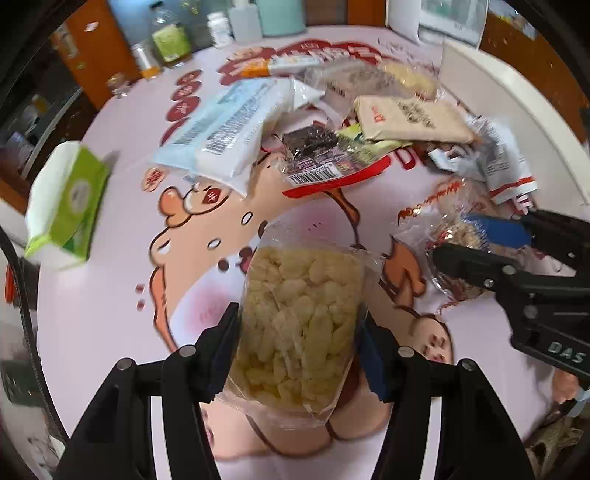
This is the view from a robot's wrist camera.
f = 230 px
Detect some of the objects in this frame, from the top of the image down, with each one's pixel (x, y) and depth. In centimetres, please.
- beige snack packet: [379, 117]; 16.5 cm
- white snack wrapper: [221, 143]; 15.9 cm

